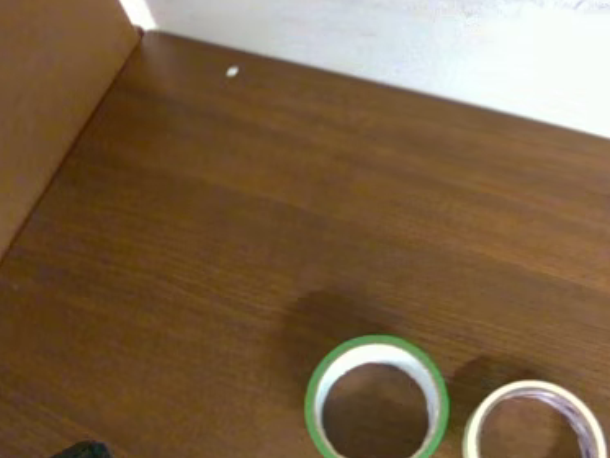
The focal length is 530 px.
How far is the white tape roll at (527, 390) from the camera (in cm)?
34.7
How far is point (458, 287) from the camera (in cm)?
42.0
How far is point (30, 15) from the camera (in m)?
0.400
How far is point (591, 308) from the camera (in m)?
0.413
